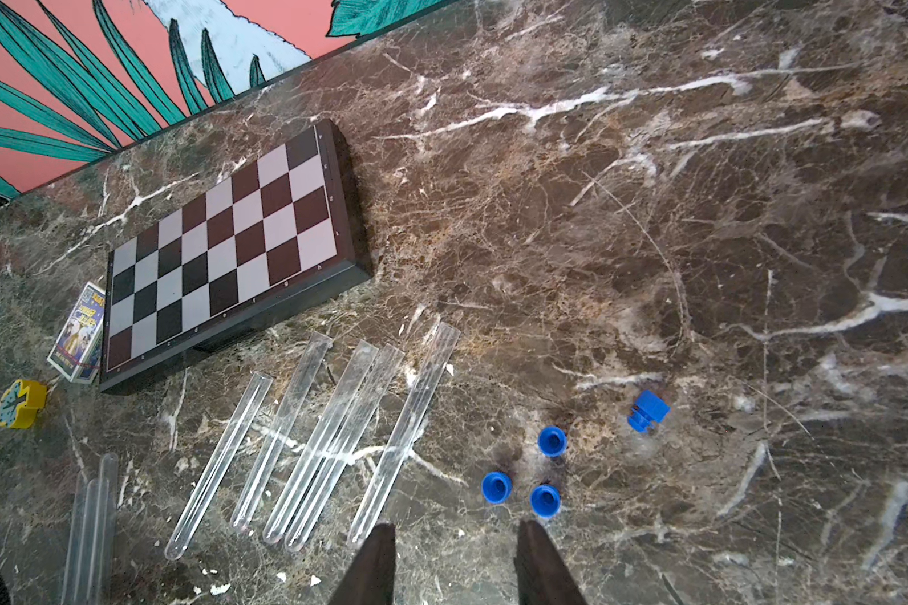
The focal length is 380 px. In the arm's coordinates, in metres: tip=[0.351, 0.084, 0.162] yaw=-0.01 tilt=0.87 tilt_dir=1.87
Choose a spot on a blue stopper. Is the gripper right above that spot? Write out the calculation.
Blue stopper: pixel (544, 495)
Spot straight below the gripper: (538, 502)
Error right in the image: about 0.005 m
Error up in the image: about 0.004 m
Image right, in the arm's axes = (cos(yaw), sin(yaw)) = (cos(-0.01), sin(-0.01)) = (1.000, -0.010)
Image up, in the arm's axes = (-sin(yaw), cos(yaw)) = (0.010, 1.000)
Move = error right * image right + error up * image up = 0.005 * (1.000, -0.010) + 0.004 * (0.010, 1.000) = (0.005, 0.004) m
Target = tip + move = (0.351, 0.084) + (0.005, 0.004) = (0.356, 0.088) m
Distance to move = sqrt(0.005^2 + 0.004^2) = 0.006 m
Lined up (within 0.02 m)? 0.006 < 0.02, so yes
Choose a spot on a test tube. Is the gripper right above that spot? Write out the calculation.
Test tube: pixel (259, 386)
Spot straight below the gripper: (538, 502)
Error right in the image: about -0.226 m
Error up in the image: about 0.078 m
Image right, in the arm's axes = (cos(yaw), sin(yaw)) = (cos(-0.01), sin(-0.01)) = (1.000, -0.010)
Image up, in the arm's axes = (-sin(yaw), cos(yaw)) = (0.010, 1.000)
Move = error right * image right + error up * image up = -0.226 * (1.000, -0.010) + 0.078 * (0.010, 1.000) = (-0.225, 0.080) m
Target = tip + move = (0.351, 0.084) + (-0.225, 0.080) = (0.126, 0.164) m
Distance to move = sqrt((-0.225)^2 + 0.080^2) = 0.239 m
Lined up (within 0.02 m)? 0.239 >= 0.02, so no
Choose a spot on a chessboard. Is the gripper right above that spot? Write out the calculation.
Chessboard: pixel (259, 250)
Spot straight below the gripper: (538, 502)
Error right in the image: about -0.215 m
Error up in the image: about 0.179 m
Image right, in the arm's axes = (cos(yaw), sin(yaw)) = (cos(-0.01), sin(-0.01)) = (1.000, -0.010)
Image up, in the arm's axes = (-sin(yaw), cos(yaw)) = (0.010, 1.000)
Move = error right * image right + error up * image up = -0.215 * (1.000, -0.010) + 0.179 * (0.010, 1.000) = (-0.213, 0.181) m
Target = tip + move = (0.351, 0.084) + (-0.213, 0.181) = (0.138, 0.265) m
Distance to move = sqrt((-0.213)^2 + 0.181^2) = 0.280 m
Lined up (within 0.02 m)? 0.280 >= 0.02, so no
